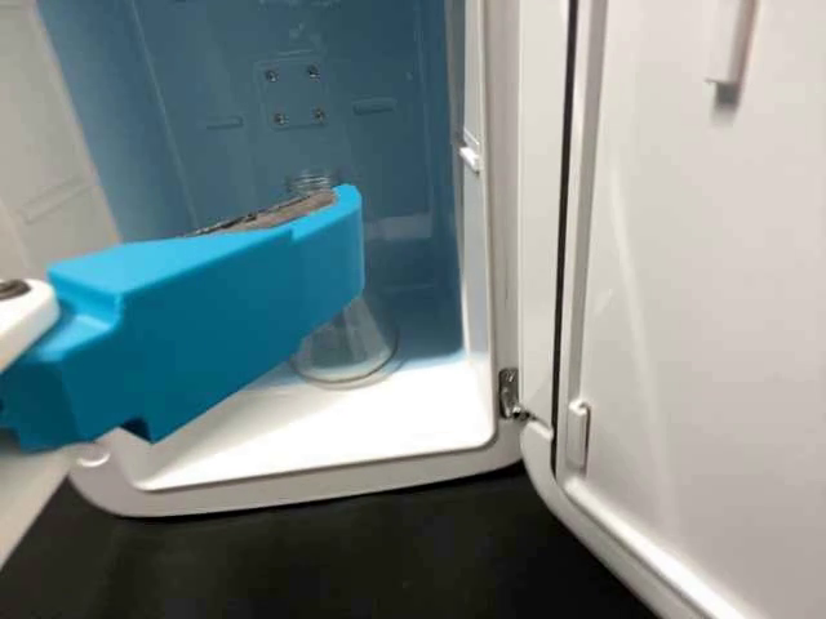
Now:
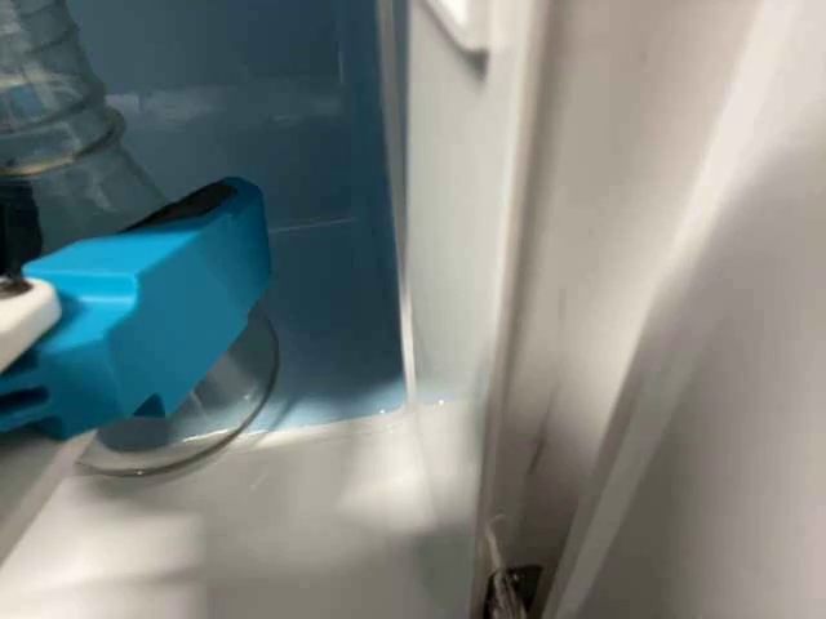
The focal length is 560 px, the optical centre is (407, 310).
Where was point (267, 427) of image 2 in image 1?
[394, 368]
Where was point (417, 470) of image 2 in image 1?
[471, 380]
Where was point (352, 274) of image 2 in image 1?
[435, 306]
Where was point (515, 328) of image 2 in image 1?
[491, 238]
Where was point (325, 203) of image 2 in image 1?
[419, 272]
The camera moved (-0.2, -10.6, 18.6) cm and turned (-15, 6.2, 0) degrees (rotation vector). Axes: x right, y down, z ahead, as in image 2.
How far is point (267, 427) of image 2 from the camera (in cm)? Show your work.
In image 1: (394, 368)
Lens distortion: small
With the camera's turn undone = (394, 368) rotated by (15, -6.2, 0) degrees = (332, 220)
Shift in y = 220 − 427 = -207 px
Pixels from centre = 220 − 310 = -90 px
Depth = (focal length × move down − pixels from centre × move ahead) ÷ shift = (560 × (-10.6) − (-90) × 18.6) ÷ (-207) = (-5936 − (-1674)) ÷ (-207) = -4262 ÷ (-207) = 20.6 cm
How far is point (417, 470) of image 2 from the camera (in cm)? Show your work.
In image 1: (471, 380)
Lens distortion: small
With the camera's turn undone = (471, 380) rotated by (15, -6.2, 0) degrees = (410, 232)
Shift in y = 232 − 470 = -238 px
Pixels from centre = 232 − 310 = -78 px
Depth = (focal length × move down − pixels from centre × move ahead) ÷ shift = (560 × (-10.6) − (-78) × 18.6) ÷ (-238) = (-5936 − (-1450.8)) ÷ (-238) = -4485.2 ÷ (-238) = 18.8 cm
